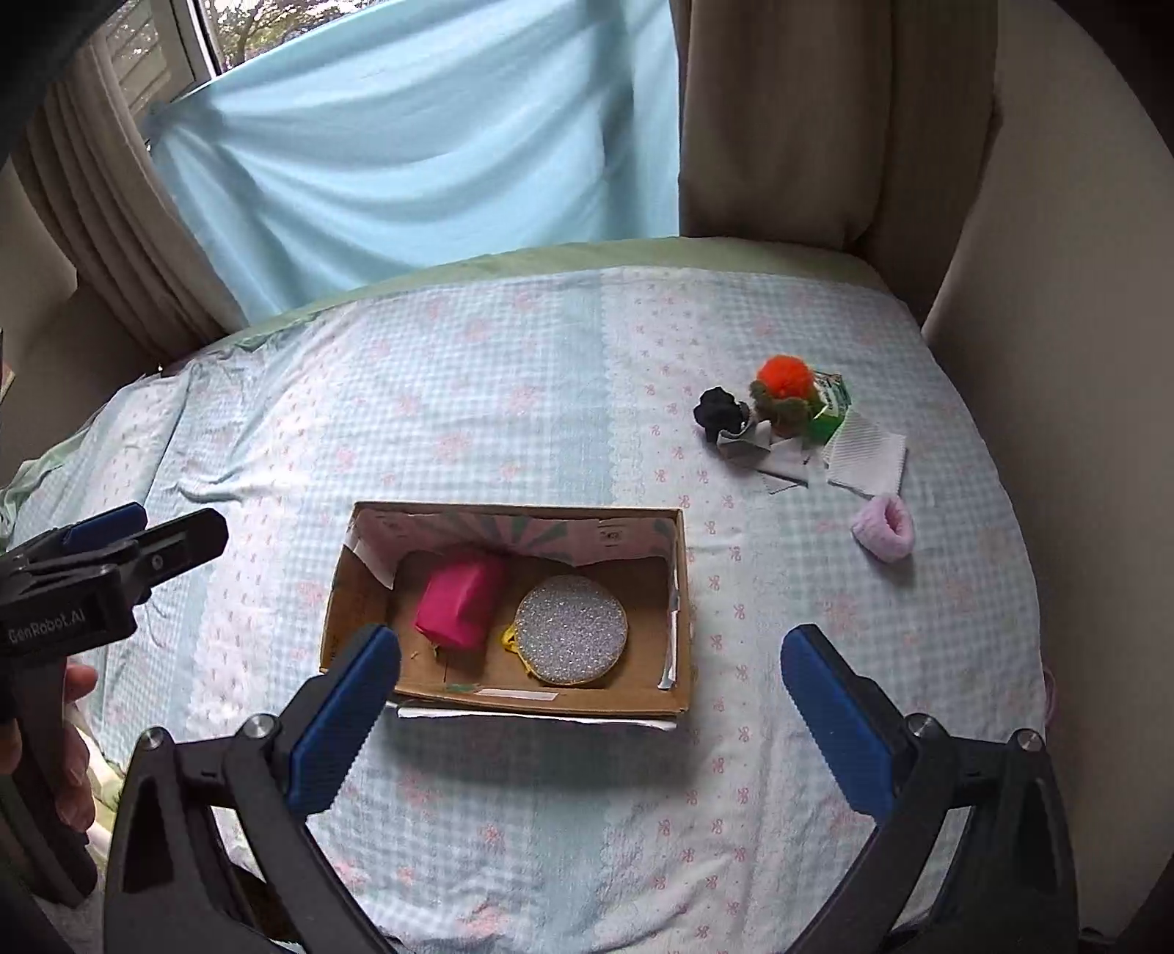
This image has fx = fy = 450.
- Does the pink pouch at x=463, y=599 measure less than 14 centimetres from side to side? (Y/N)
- Y.
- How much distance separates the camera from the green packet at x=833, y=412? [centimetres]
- I'd estimate 46.8 centimetres.
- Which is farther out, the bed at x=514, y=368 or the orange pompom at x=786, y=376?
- That would be the bed.
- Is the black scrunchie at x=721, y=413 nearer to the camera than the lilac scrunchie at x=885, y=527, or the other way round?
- The lilac scrunchie is closer to the camera.
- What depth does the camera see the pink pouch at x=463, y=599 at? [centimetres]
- It's 40.8 centimetres away.
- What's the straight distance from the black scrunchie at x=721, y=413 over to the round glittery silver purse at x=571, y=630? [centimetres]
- About 27.6 centimetres, straight-line.
